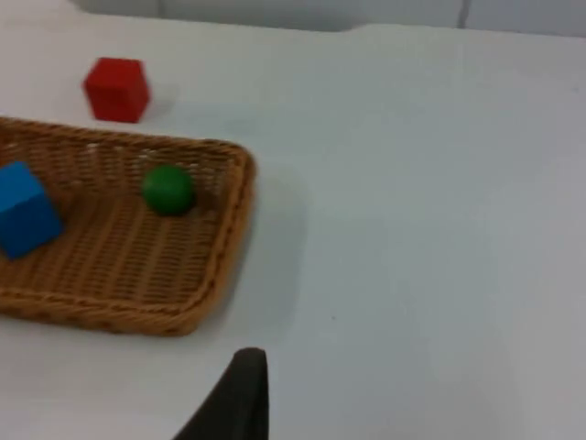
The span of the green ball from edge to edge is 0.043 metres.
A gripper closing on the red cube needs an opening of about 0.068 metres.
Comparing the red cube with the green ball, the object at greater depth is the red cube.
